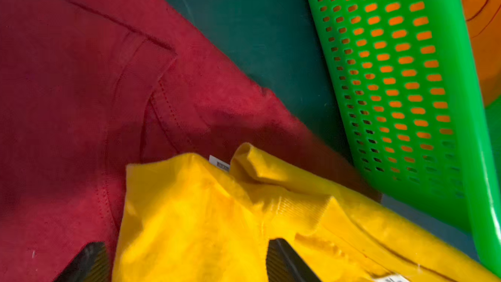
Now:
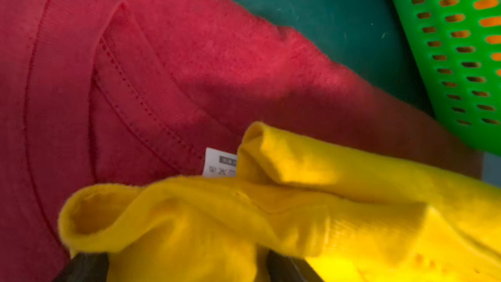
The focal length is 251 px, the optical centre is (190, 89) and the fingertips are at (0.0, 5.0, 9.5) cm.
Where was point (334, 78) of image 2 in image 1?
[291, 125]
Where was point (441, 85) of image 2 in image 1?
[356, 142]
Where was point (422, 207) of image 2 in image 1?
[328, 196]
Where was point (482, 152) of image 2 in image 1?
[381, 193]
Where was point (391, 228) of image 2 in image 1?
[312, 204]
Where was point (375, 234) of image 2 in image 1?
[304, 207]
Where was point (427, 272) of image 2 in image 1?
[340, 260]
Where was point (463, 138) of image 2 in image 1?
[369, 180]
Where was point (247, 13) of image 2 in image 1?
[245, 76]
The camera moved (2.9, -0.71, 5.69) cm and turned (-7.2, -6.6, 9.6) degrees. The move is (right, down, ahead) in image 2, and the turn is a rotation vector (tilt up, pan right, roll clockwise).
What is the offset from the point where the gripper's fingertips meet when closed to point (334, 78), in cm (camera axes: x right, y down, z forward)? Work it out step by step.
Same point in image 1: (291, 125)
Lens distortion: small
With the camera's turn undone = (291, 125) rotated by (7.2, 6.6, -9.6) degrees = (328, 74)
Shift in x = 328 - 334 = -6 px, too small to triangulate
Depth by eye: about 12.1 cm
Right of the camera = (x - centre x) * depth / focal length = (334 - 190) * 12.1 / 251 = 6.9 cm
Down from the camera = (y - centre y) * depth / focal length = (78 - 89) * 12.1 / 251 = -0.5 cm
From the fingertips = (right, down, depth) - fingertips = (6.9, -0.5, 12.1) - (0.0, 5.0, 9.5) = (6.9, -5.5, 2.6) cm
Would the fingertips close on that exact spot? no
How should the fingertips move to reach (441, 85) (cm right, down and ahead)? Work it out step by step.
Same point in image 1: (356, 142)
Lens distortion: small
With the camera's turn undone = (356, 142) rotated by (7.2, 6.6, -9.6) degrees = (403, 80)
Shift in x = 403 - 441 = -38 px
Pixels from centre = 403 - 190 = 213 px
Depth = (focal length * move right - pixels from centre * move ahead) / shift = (251 * 2.9 - 213 * 5.69) / (-38) = (727.9 - 1211.97) / (-38) = -484.07 / (-38) = 12.7 cm
Right of the camera = (x - centre x) * depth / focal length = (441 - 190) * 12.7 / 251 = 12.7 cm
Down from the camera = (y - centre y) * depth / focal length = (85 - 89) * 12.7 / 251 = -0.2 cm
From the fingertips = (right, down, depth) - fingertips = (12.7, -0.2, 12.7) - (0.0, 5.0, 9.5) = (12.7, -5.2, 3.2) cm
Would the fingertips close on that exact spot? no
